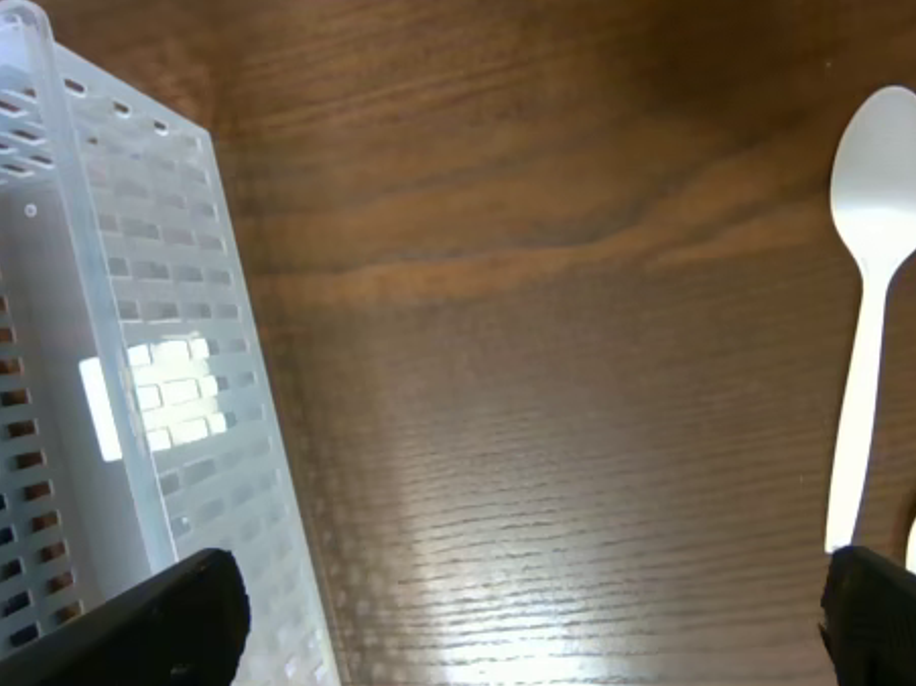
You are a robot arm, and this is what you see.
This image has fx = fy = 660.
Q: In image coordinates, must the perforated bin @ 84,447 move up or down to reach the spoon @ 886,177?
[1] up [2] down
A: [1] up
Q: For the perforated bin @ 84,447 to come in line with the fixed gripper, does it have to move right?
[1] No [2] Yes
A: [2] Yes
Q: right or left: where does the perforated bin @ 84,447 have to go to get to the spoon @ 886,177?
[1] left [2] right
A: [2] right
